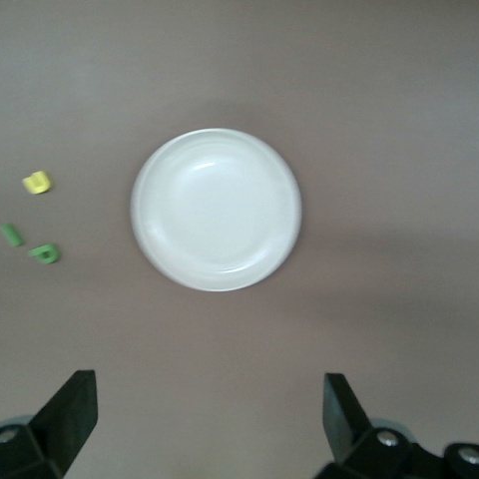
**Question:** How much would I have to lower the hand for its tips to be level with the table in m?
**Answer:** 0.340 m.

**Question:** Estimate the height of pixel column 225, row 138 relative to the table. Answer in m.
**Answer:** 0.016 m.

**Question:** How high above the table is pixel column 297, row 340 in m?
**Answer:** 0.000 m.

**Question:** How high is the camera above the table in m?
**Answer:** 0.485 m.

